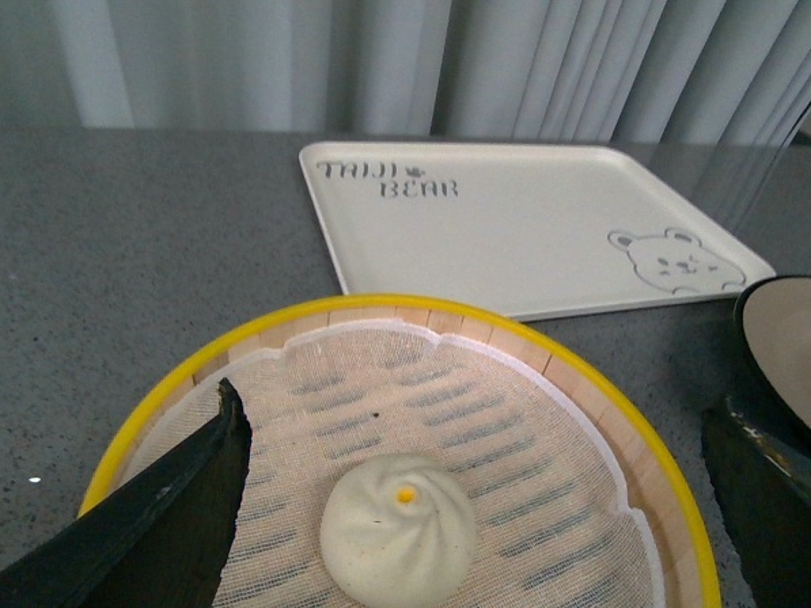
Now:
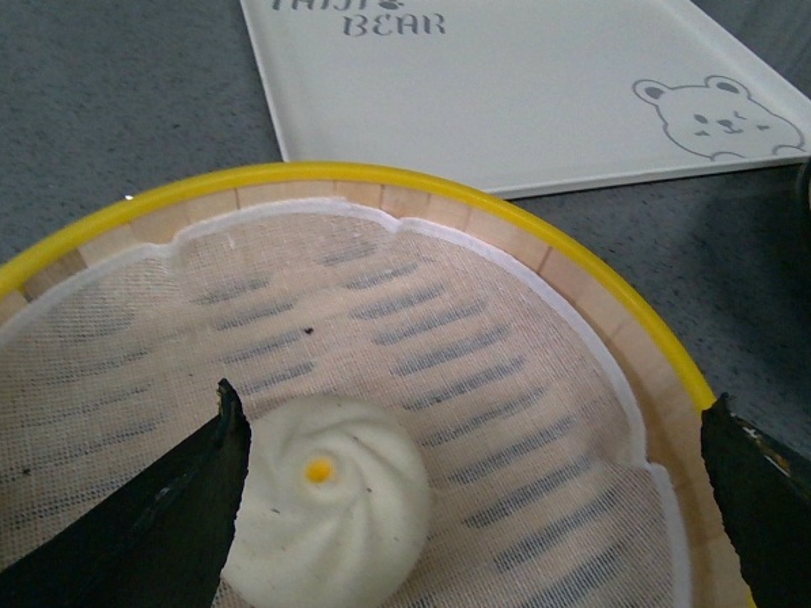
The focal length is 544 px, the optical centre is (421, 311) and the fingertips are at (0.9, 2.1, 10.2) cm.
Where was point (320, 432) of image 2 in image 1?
[403, 472]
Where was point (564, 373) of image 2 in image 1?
[565, 448]
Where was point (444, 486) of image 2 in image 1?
[482, 527]
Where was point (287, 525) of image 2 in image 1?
[386, 531]
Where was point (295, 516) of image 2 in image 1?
[391, 524]
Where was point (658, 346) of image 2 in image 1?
[631, 424]
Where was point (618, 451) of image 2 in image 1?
[608, 504]
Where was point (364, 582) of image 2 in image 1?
[436, 576]
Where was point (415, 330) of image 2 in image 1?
[453, 416]
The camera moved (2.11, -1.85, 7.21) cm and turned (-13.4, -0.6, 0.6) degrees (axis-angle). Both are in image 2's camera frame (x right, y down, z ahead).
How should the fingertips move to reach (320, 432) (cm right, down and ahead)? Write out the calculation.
Same point in image 1: (403, 472)
Lens distortion: small
With the camera's turn undone = (403, 472) rotated by (13.4, 0.6, -0.6) degrees = (410, 340)
Disparity in y = 340 − 432 = -92 px
Pixels from centre = 340 − 311 = 29 px
Depth = (focal length × move down − pixels from centre × move ahead) / disparity = (544 × (-1.85) − 29 × 7.21) / (-92) = (-1006.4 − 209.09) / (-92) = -1215.49 / (-92) = 13.2 cm
Right of the camera = (x − centre x) × depth / focal length = (320 − 421) × 13.2 / 544 = -2.5 cm
Down from the camera = (y − centre y) × depth / focal length = (432 − 311) × 13.2 / 544 = 2.9 cm
From the fingertips = (right, down, depth) − fingertips = (-2.5, 2.9, 13.2) − (0.9, 2.1, 10.2) = (-3.4, 0.8, 3.0) cm
Is that point where the fingertips would close? no
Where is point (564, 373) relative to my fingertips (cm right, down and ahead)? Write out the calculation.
Same point in image 1: (565, 448)
Lens distortion: small
With the camera's turn undone = (565, 448) rotated by (13.4, 0.6, -0.6) degrees = (567, 317)
Disparity in y = 317 − 373 = -56 px
Pixels from centre = 317 − 311 = 6 px
Depth = (focal length × move down − pixels from centre × move ahead) / disparity = (544 × (-1.85) − 6 × 7.21) / (-56) = (-1006.4 − 43.26) / (-56) = -1049.66 / (-56) = 18.7 cm
Right of the camera = (x − centre x) × depth / focal length = (564 − 421) × 18.7 / 544 = 4.9 cm
Down from the camera = (y − centre y) × depth / focal length = (373 − 311) × 18.7 / 544 = 2.1 cm
From the fingertips = (right, down, depth) − fingertips = (4.9, 2.1, 18.7) − (0.9, 2.1, 10.2) = (4.0, 0.0, 8.5) cm
Is that point where the fingertips would close? no
